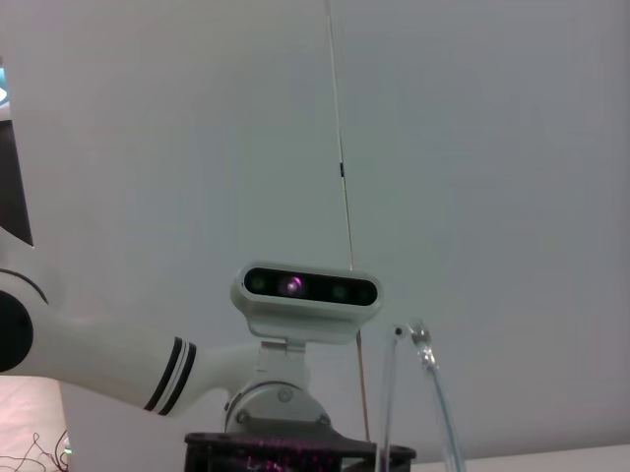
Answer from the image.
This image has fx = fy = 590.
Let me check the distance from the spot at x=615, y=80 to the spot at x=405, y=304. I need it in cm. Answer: 36.7 centimeters
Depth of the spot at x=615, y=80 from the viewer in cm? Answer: 70.9 centimeters
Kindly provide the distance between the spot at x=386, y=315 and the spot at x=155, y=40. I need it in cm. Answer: 44.6 centimeters
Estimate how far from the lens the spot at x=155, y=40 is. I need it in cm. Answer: 72.6 centimeters
